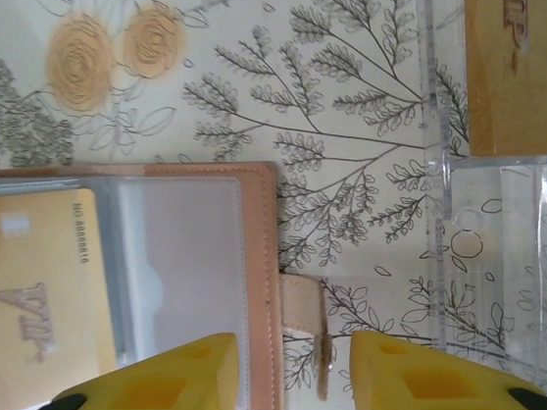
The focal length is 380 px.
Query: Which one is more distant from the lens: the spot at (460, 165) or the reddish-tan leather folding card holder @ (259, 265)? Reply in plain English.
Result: Measured from the camera, the farther of the spot at (460, 165) and the reddish-tan leather folding card holder @ (259, 265) is the reddish-tan leather folding card holder @ (259, 265).
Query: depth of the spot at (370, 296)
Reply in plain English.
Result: The spot at (370, 296) lies at roughly 13.0cm from the camera.
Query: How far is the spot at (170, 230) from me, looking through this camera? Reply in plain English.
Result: Measured from the camera, the spot at (170, 230) is 16.3cm away.
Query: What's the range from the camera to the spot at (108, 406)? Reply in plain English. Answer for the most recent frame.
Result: The estimated depth of the spot at (108, 406) from the camera is 6.3cm.
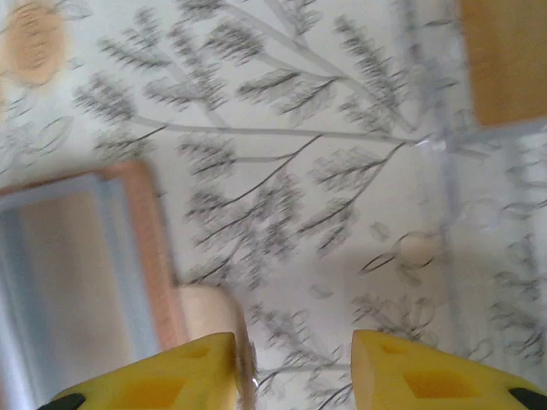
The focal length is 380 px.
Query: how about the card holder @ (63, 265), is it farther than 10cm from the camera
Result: yes
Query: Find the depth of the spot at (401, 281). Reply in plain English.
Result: The estimated depth of the spot at (401, 281) from the camera is 9.4cm.
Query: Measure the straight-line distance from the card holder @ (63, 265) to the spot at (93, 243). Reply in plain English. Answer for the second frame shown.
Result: The 3D distance between the card holder @ (63, 265) and the spot at (93, 243) comes to 1.6cm.
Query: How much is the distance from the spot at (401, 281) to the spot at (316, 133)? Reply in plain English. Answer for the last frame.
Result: The distance separating the spot at (401, 281) and the spot at (316, 133) is roughly 4.3cm.
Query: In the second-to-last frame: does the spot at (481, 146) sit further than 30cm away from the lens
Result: no
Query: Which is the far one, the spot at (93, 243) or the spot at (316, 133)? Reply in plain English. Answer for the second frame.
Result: Comparing how far the spot at (93, 243) and the spot at (316, 133) are from the camera, the farther is the spot at (93, 243).
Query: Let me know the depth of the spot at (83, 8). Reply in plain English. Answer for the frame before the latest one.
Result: The camera sees the spot at (83, 8) at a depth of 16.7cm.
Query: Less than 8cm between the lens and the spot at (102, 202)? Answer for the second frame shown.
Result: no
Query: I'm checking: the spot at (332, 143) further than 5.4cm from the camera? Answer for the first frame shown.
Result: yes
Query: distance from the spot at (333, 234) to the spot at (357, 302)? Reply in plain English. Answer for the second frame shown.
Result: Going straight from the spot at (333, 234) to the spot at (357, 302) covers 1.9cm.
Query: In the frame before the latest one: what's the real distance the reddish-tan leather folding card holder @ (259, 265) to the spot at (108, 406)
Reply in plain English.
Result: The actual distance between the reddish-tan leather folding card holder @ (259, 265) and the spot at (108, 406) is close to 8.7cm.
